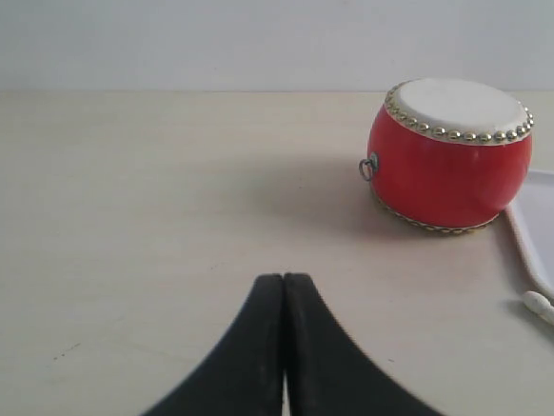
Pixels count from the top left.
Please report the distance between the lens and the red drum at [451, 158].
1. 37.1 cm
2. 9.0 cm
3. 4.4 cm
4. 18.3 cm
1

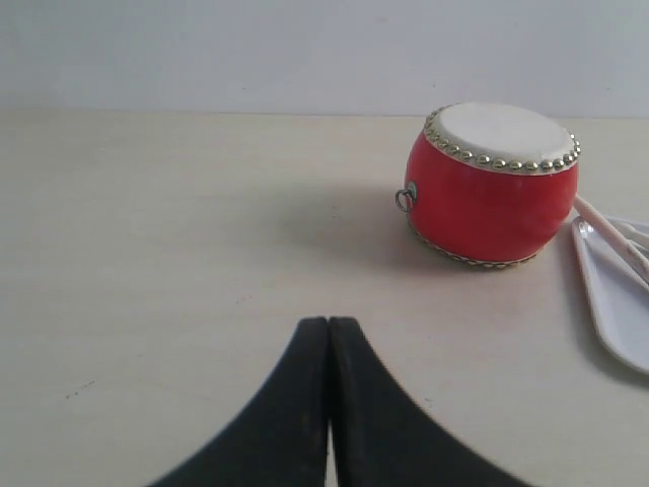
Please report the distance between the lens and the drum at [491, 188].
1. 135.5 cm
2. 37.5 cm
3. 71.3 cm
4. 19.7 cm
2

